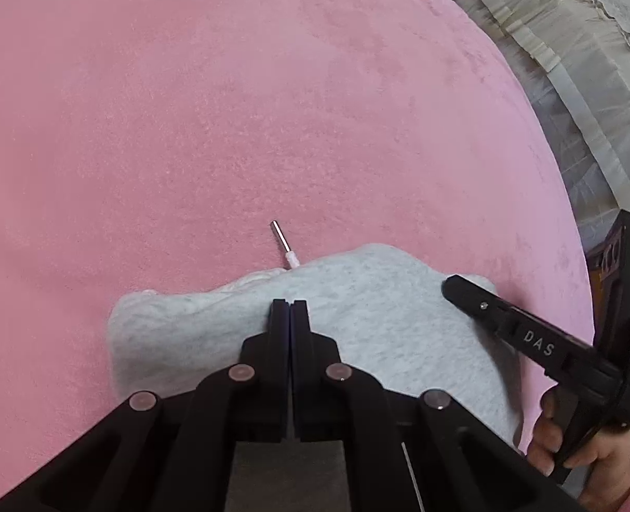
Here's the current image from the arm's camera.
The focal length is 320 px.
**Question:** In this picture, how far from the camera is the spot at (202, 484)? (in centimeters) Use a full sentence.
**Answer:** In this image, the depth of the spot at (202, 484) is roughly 4.4cm.

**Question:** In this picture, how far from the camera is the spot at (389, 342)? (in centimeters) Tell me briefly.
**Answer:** The spot at (389, 342) lies at roughly 13.9cm from the camera.

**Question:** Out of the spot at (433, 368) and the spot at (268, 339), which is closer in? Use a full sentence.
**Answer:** Out of the spot at (433, 368) and the spot at (268, 339), closest to the camera is the spot at (268, 339).

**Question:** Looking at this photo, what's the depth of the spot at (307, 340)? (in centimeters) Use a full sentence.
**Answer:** Along the camera's viewing axis, the spot at (307, 340) is 9.4cm out.

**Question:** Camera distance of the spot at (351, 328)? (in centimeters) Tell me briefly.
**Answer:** The spot at (351, 328) sits 13.4cm from the camera.

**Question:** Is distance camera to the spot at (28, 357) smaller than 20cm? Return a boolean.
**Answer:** True

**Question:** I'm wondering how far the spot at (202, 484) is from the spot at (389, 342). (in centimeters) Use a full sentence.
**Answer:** The spot at (202, 484) lies at a distance from the spot at (389, 342) of about 10.9cm.

